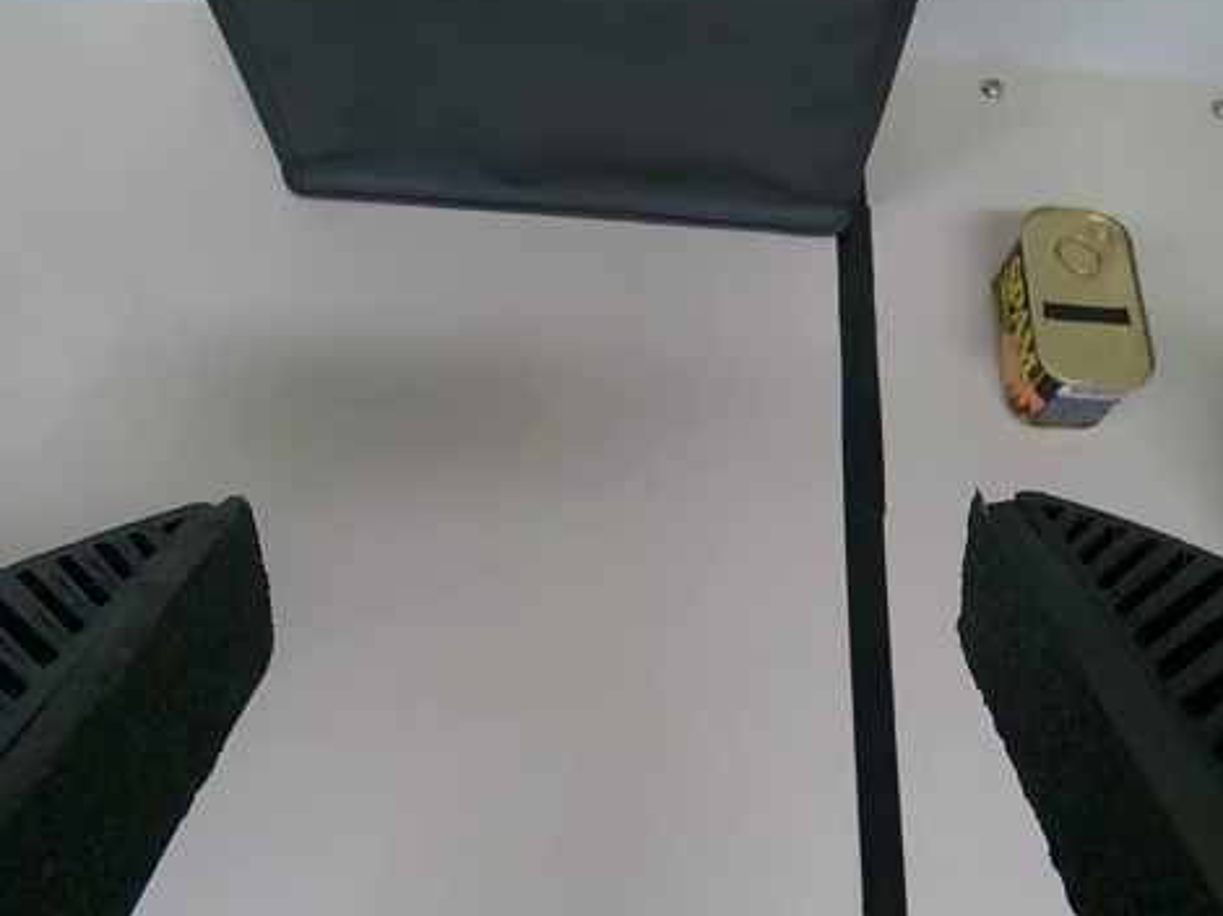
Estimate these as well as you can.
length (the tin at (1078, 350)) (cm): 10.8
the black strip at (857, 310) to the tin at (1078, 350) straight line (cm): 11.1
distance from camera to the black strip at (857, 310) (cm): 52.2
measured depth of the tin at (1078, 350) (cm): 46.6
